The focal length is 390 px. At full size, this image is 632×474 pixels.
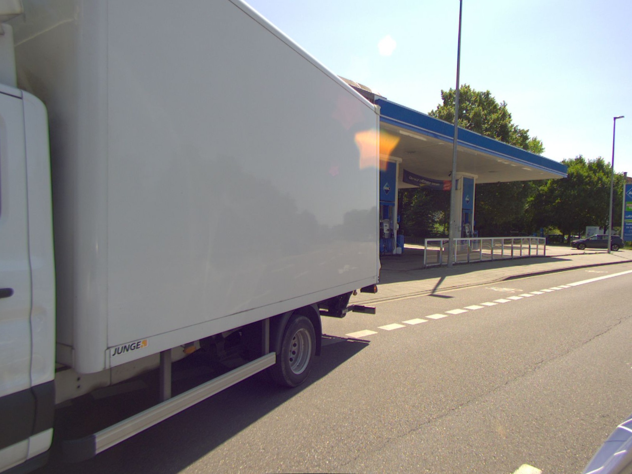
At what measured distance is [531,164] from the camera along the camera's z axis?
2052 cm

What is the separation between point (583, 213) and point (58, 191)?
205 feet

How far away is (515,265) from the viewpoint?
16.5m

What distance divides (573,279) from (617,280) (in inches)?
59.6

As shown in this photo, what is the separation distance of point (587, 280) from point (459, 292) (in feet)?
19.9

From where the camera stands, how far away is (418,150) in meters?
17.4

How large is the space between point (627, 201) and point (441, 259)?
125 feet

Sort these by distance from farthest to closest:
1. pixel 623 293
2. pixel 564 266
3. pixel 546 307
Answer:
pixel 564 266
pixel 623 293
pixel 546 307

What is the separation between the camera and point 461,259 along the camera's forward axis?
61.1ft

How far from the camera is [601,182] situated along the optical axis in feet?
159

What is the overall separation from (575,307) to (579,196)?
4846cm

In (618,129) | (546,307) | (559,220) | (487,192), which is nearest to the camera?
(546,307)

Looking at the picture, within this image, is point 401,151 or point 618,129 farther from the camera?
point 618,129

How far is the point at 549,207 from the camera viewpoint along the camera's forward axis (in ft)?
166

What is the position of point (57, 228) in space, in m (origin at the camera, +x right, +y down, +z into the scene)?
(-1.33, -0.04, 2.02)

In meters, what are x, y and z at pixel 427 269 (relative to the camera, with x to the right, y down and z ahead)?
(4.09, 1.13, 14.28)

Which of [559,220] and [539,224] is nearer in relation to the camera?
[559,220]

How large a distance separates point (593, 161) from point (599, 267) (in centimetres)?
4110

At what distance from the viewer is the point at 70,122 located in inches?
84.9

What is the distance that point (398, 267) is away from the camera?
48.4 ft

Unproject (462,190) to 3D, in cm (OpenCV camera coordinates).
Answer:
(866, -262, 2310)

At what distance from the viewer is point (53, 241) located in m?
2.00

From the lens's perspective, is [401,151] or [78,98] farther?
[401,151]
